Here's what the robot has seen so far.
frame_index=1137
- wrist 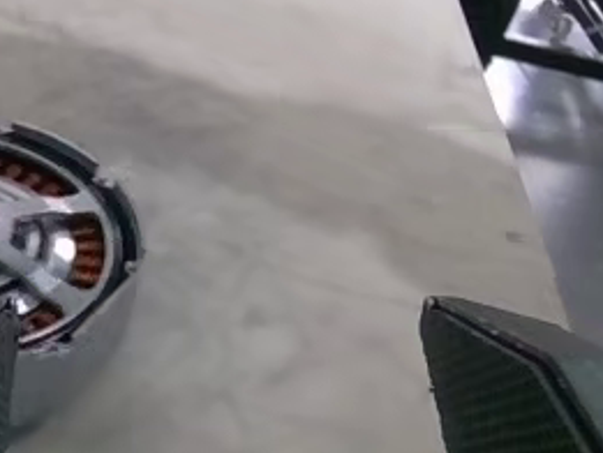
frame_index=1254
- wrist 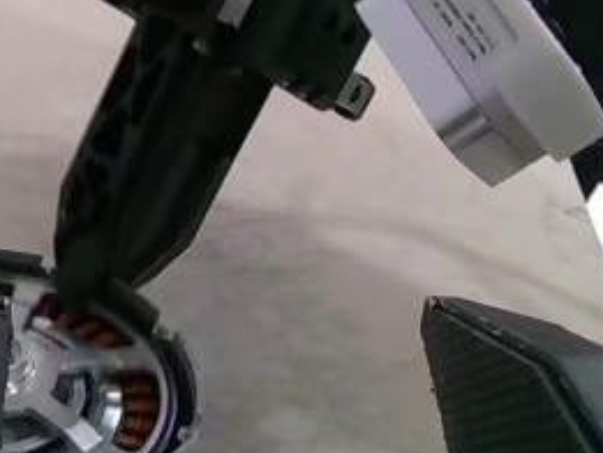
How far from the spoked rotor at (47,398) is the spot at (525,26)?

12 centimeters

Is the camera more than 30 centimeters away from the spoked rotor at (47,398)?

no

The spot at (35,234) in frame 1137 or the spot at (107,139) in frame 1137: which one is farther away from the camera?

the spot at (107,139) in frame 1137

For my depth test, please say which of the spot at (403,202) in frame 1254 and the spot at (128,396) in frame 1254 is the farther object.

the spot at (403,202) in frame 1254

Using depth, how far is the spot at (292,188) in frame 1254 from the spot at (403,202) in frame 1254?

4 centimeters

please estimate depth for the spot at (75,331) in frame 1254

20 centimeters

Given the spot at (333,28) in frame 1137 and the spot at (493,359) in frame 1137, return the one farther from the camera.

the spot at (333,28) in frame 1137

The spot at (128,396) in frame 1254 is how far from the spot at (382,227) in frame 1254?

16 centimeters

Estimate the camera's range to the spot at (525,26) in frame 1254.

18 centimeters

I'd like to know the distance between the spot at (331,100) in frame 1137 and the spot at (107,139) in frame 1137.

9 centimeters

